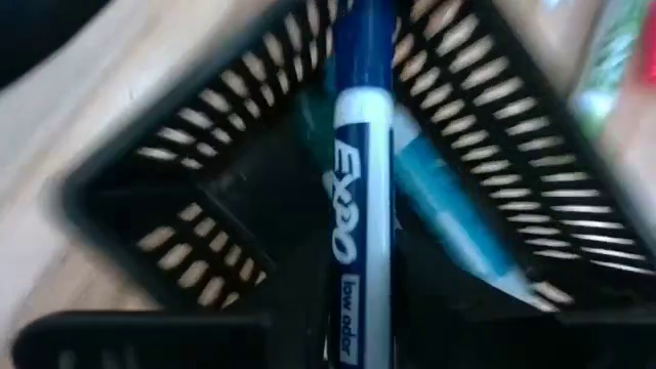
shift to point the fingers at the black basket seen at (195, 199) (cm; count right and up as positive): [-6, +1]
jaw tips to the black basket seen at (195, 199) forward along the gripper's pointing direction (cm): 2
